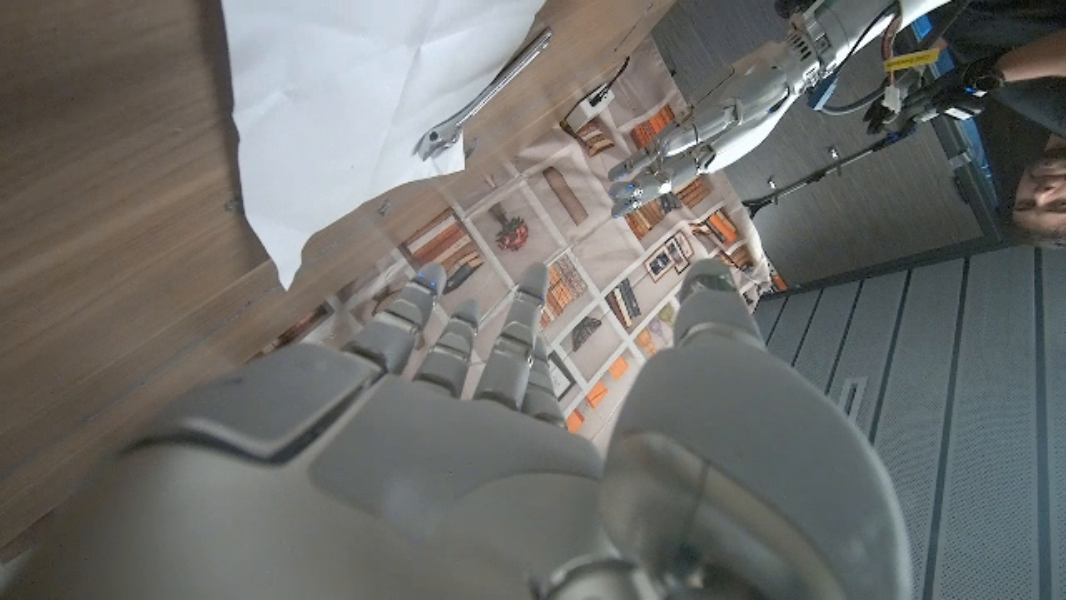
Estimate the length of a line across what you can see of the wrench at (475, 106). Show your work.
Actual size: about 19.6 cm
Edges: (419, 156), (549, 43)
Size in the image = sqrt((549 - 419)^2 + (156 - 43)^2) = 172 px
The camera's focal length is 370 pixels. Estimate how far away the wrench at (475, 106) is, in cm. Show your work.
Distance = focal length * actual size / size in the image = 370 * 19.6 / 172 = 42.2 cm
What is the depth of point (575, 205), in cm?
100.9
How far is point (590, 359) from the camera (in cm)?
96.2
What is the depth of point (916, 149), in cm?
161.5
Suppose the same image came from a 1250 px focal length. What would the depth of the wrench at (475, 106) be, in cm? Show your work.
Distance = focal length * actual size / size in the image = 1250 * 19.6 / 172 = 142.4 cm
